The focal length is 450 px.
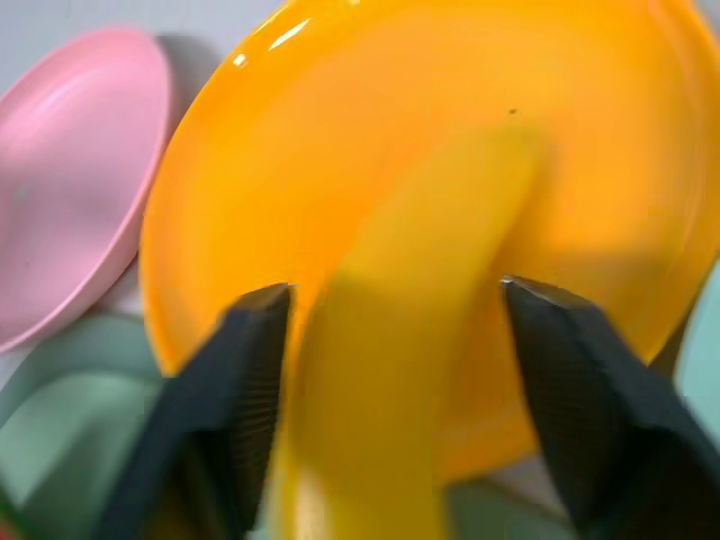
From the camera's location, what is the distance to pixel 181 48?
0.847 ft

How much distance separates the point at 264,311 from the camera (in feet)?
0.268

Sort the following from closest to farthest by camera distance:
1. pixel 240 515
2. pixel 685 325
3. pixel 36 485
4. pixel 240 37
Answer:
1. pixel 240 515
2. pixel 685 325
3. pixel 36 485
4. pixel 240 37

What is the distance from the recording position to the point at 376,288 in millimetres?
107

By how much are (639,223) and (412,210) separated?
59 mm

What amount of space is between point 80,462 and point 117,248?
8.9cm

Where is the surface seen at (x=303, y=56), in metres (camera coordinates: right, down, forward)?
(-0.023, -0.097, 0.202)

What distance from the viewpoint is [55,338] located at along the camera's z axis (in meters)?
0.207

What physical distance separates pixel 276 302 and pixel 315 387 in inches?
0.87

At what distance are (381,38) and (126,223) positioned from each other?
0.137 meters

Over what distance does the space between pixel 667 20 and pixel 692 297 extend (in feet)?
0.265

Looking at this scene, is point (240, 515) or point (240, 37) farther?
point (240, 37)

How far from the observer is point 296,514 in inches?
3.36

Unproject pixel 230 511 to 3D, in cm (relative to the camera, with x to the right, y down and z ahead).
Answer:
(-1.9, 3.7, 6.7)

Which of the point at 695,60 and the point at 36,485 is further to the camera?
the point at 36,485

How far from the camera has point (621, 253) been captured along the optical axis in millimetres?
115

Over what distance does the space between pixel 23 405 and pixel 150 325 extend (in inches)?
3.88

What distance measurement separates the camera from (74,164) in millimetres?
266

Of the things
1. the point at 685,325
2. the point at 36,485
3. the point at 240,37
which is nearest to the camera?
the point at 685,325

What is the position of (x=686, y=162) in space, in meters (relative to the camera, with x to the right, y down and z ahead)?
(0.085, -0.027, 0.113)

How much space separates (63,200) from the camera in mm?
259

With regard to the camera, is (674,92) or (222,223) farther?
(222,223)

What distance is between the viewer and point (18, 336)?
0.217 m
